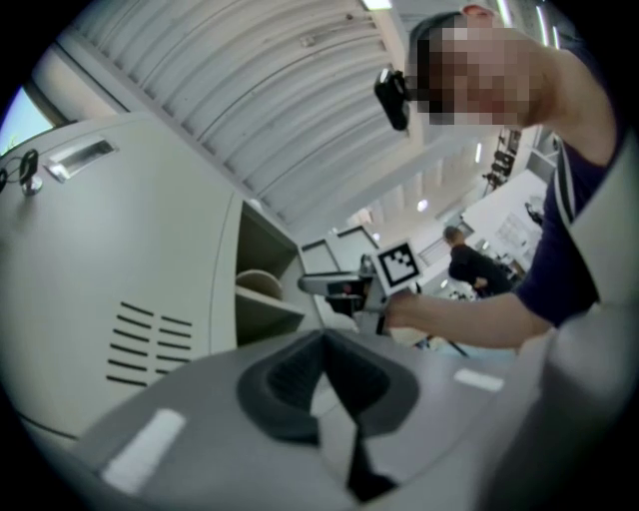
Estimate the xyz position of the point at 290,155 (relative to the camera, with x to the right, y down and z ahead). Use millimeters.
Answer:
(-279, -918, 1217)

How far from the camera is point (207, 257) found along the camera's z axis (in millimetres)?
169

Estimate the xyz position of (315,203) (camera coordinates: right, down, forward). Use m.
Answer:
(-0.064, -0.604, 1.686)

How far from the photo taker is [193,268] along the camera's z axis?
14.2 cm

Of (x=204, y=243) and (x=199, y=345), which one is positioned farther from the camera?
(x=204, y=243)

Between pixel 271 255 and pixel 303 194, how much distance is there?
122.9 cm

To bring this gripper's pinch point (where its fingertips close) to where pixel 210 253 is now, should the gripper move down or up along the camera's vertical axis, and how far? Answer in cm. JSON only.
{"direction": "up", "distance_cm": 5.6}

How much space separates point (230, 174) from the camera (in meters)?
1.109

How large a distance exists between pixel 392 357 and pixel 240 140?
1533 mm

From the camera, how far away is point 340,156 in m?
1.362

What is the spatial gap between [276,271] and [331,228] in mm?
1255

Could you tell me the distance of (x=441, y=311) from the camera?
18.8 centimetres

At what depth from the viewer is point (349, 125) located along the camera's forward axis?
1142 mm

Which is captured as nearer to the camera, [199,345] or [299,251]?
[199,345]

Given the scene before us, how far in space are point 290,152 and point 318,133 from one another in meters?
0.307

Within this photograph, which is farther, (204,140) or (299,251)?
(204,140)

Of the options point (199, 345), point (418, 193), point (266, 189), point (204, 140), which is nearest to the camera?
point (199, 345)

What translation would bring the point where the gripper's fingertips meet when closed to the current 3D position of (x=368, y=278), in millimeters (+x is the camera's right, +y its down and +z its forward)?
(63, -18, 104)

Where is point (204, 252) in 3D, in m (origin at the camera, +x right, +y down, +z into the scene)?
(-0.152, -0.004, 0.169)

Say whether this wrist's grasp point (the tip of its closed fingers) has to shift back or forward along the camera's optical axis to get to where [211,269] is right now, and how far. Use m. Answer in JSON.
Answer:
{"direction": "forward", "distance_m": 0.056}

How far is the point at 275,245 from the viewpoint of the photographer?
1.604ft

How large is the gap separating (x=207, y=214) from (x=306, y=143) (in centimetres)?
135.9

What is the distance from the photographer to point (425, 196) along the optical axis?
4.768m

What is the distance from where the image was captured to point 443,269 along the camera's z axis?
514.9 centimetres

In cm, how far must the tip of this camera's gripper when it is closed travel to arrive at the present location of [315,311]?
31.4

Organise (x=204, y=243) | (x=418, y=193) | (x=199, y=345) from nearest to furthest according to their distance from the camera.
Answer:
(x=199, y=345) → (x=204, y=243) → (x=418, y=193)

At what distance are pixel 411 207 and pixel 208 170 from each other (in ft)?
21.447
